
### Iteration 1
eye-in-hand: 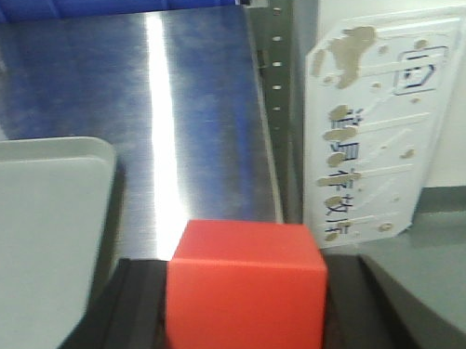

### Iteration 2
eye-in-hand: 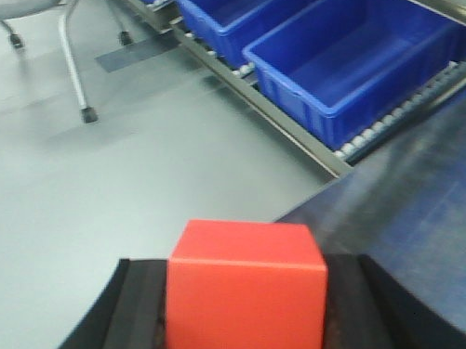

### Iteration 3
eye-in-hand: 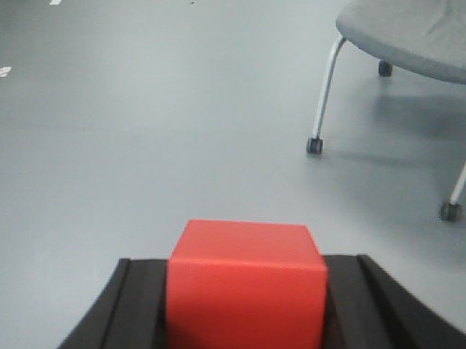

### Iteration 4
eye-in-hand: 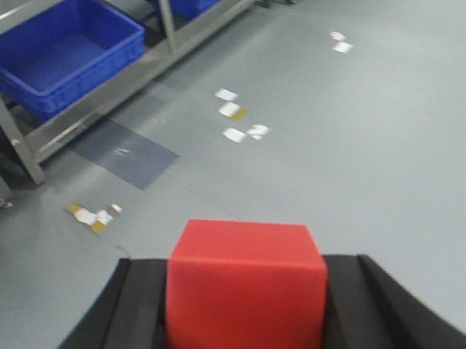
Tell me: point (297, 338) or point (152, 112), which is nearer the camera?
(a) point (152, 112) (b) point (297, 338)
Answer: b
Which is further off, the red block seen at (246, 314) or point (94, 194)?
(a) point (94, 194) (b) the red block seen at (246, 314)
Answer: a
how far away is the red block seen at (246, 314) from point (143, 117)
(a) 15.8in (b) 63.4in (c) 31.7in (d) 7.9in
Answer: b
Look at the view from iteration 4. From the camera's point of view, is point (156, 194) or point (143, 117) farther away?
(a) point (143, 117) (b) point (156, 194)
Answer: a
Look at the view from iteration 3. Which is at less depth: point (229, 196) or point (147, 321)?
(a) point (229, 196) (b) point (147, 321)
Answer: b
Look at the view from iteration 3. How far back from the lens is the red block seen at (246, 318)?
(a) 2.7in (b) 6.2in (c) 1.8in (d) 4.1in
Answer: d
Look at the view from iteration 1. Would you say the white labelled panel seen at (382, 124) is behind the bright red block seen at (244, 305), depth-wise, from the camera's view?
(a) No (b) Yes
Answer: b
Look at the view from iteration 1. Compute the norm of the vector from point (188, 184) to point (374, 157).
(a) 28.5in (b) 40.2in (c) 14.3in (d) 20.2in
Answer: a
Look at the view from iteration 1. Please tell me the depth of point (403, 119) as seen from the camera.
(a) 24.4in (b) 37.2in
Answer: b
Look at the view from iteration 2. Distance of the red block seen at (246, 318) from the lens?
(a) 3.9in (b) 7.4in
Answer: a
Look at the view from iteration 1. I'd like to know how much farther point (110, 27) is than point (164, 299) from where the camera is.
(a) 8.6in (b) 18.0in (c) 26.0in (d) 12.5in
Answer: b
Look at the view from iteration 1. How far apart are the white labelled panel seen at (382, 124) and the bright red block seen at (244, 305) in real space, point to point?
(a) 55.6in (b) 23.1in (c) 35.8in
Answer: c
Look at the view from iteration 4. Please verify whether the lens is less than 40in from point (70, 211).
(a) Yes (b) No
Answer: b
